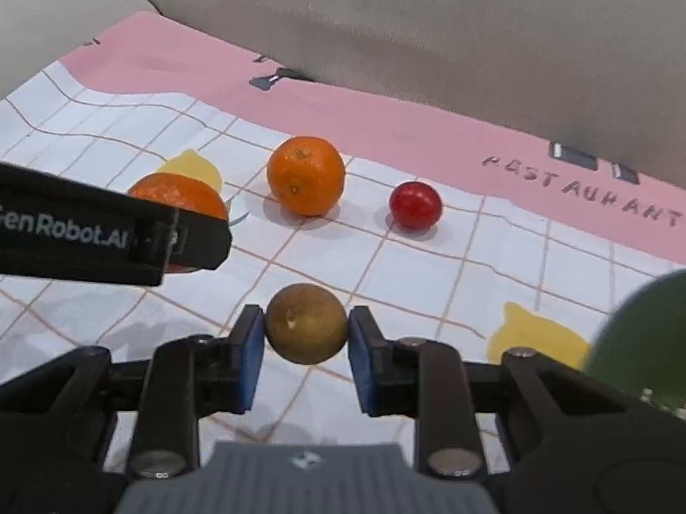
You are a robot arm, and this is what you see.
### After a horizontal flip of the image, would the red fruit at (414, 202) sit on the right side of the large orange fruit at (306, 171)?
No

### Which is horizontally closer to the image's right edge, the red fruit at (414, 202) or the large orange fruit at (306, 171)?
The red fruit

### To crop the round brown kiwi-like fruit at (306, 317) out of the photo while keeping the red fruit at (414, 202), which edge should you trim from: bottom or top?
Bottom

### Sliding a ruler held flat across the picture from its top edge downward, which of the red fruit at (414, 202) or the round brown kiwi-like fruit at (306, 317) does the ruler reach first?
The red fruit

